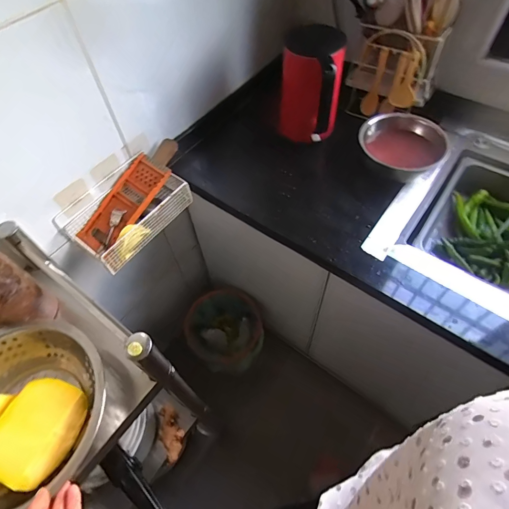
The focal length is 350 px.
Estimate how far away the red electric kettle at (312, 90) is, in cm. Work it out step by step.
Endpoints: (317, 23), (302, 142)
Physical size: about 27.1 cm
Apparent size = sqrt((317 - 302)^2 + (142 - 23)^2) = 120 px
Distance = focal length * physical size / apparent size = 350 * 27.1 / 120 = 79.0 cm
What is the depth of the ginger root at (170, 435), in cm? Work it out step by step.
Endpoints: (162, 407), (178, 458)
Physical size: about 13.0 cm
Apparent size = sqrt((178 - 162)^2 + (458 - 407)^2) = 53 px
Distance = focal length * physical size / apparent size = 350 * 13.0 / 53 = 85.8 cm
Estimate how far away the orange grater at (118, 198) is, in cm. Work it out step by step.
Endpoints: (154, 165), (90, 248)
Physical size: about 23.7 cm
Apparent size = sqrt((154 - 90)^2 + (248 - 165)^2) = 105 px
Distance = focal length * physical size / apparent size = 350 * 23.7 / 105 = 79.0 cm
